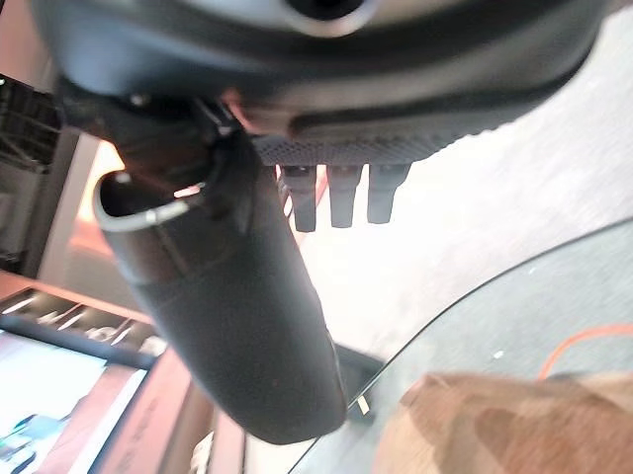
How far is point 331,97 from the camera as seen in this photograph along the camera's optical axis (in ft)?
0.166

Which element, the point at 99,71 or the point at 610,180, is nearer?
the point at 99,71

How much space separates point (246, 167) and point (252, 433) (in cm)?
7.7

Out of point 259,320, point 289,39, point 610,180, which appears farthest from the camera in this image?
point 610,180

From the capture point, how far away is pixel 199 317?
0.212 feet

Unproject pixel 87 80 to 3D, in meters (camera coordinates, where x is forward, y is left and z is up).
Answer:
(0.048, 0.037, 0.027)

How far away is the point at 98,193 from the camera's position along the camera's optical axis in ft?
0.184

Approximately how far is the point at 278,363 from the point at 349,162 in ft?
0.185

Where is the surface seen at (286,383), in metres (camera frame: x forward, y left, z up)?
(0.082, 0.008, -0.038)

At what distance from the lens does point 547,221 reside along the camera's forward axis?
0.643m

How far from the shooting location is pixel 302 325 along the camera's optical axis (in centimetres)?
7.9

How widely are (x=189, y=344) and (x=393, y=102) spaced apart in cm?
6.5

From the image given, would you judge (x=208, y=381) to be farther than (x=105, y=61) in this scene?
Yes

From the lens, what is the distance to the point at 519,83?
4.8 centimetres

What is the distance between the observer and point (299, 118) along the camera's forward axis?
5.5 cm

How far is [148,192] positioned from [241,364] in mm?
45

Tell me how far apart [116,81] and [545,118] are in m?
0.982

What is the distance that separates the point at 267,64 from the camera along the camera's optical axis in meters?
0.045

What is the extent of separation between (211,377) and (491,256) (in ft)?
2.674

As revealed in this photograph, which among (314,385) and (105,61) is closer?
(105,61)

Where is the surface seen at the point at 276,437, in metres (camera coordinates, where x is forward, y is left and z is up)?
(0.092, 0.012, -0.059)

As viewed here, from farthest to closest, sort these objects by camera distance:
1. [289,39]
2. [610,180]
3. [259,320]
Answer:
[610,180] → [259,320] → [289,39]

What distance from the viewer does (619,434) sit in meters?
0.141
